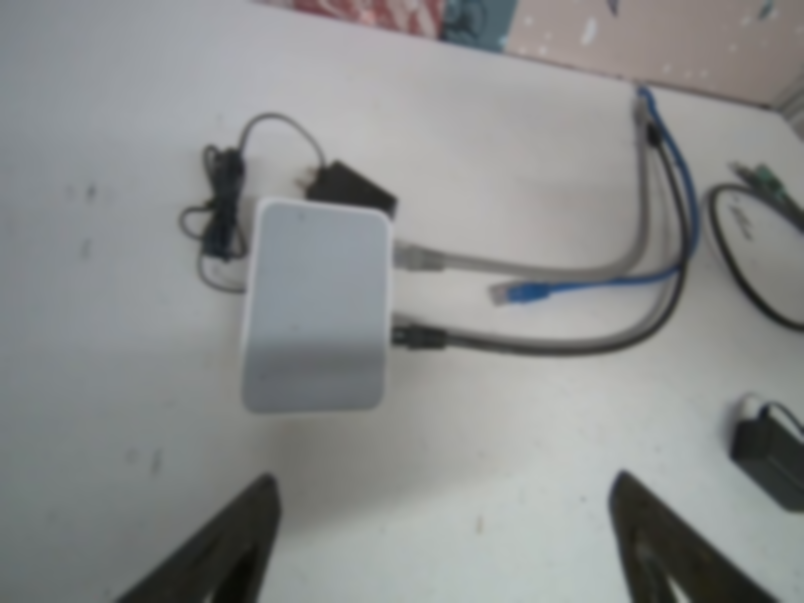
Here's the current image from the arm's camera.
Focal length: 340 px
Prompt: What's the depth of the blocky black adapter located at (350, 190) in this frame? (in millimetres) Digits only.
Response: 219

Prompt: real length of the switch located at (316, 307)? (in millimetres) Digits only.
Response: 100

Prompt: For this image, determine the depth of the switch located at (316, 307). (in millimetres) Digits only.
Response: 172

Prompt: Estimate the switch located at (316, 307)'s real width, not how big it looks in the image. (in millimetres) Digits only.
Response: 70

